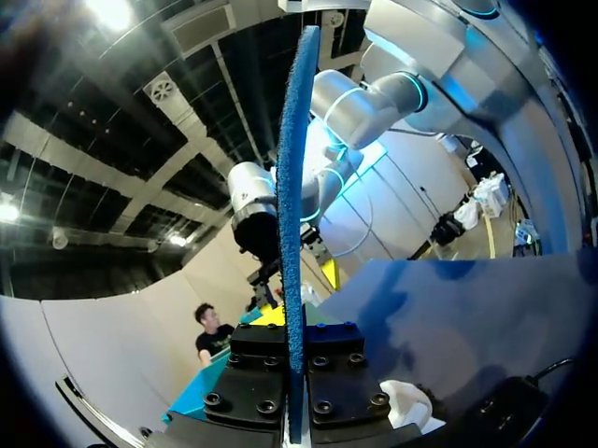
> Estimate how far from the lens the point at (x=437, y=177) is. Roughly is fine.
7 feet
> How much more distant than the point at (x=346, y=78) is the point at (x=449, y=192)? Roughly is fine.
5 feet
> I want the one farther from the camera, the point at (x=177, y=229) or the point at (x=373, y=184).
the point at (x=177, y=229)
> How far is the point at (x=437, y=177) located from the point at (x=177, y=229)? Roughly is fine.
21 feet
